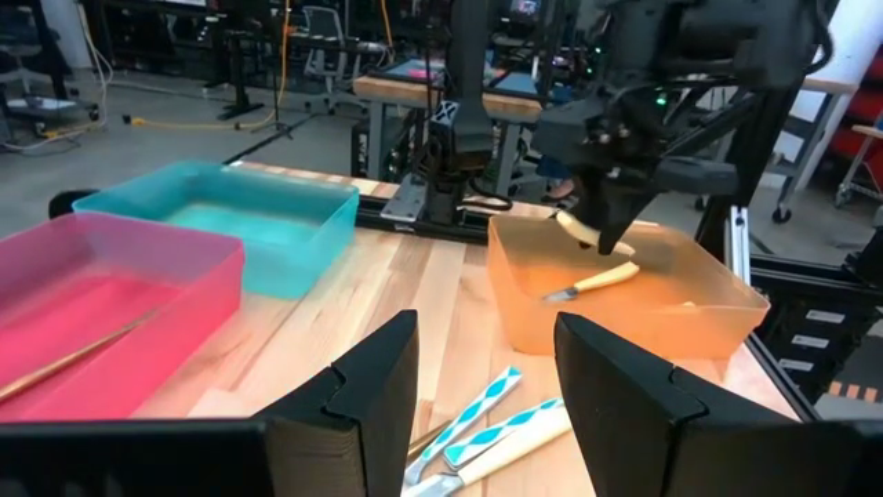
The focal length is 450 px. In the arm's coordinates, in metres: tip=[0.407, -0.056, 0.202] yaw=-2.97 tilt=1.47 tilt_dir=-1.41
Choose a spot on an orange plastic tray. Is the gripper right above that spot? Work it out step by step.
Orange plastic tray: at (685, 309)
Where the gripper would land: below the image
Offset right in the image ≈ 0.228 m
Offset up in the image ≈ 0.258 m
Image right, in the arm's axes = (cos(yaw), sin(yaw)) = (cos(-2.97), sin(-2.97)) = (-0.985, -0.171)
Image up, in the arm's axes = (-sin(yaw), cos(yaw)) = (0.171, -0.985)
Move = offset right · image right + offset up · image up = 0.228 · (-0.985, -0.171) + 0.258 · (0.171, -0.985) = (-0.180, -0.293) m
New position = tip + move = (0.407, -0.056) + (-0.180, -0.293) = (0.227, -0.349) m
Distance to move = √((-0.180)² + (-0.293)²) = 0.344 m
Lined up (within 0.02 m)? 0.344 ≥ 0.02, so no
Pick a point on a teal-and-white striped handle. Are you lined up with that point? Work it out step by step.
Teal-and-white striped handle: at (464, 450)
Where the gripper would land: below the image
Offset right in the image ≈ 0.028 m
Offset up in the image ≈ 0.130 m
Image right, in the arm's axes = (cos(yaw), sin(yaw)) = (cos(-2.97), sin(-2.97)) = (-0.985, -0.171)
Image up, in the arm's axes = (-sin(yaw), cos(yaw)) = (0.171, -0.985)
Move = offset right · image right + offset up · image up = 0.028 · (-0.985, -0.171) + 0.130 · (0.171, -0.985) = (-0.005, -0.133) m
New position = tip + move = (0.407, -0.056) + (-0.005, -0.133) = (0.402, -0.189) m
Distance to move = √((-0.005)² + (-0.133)²) = 0.133 m
Lined up (within 0.02 m)? 0.133 ≥ 0.02, so no
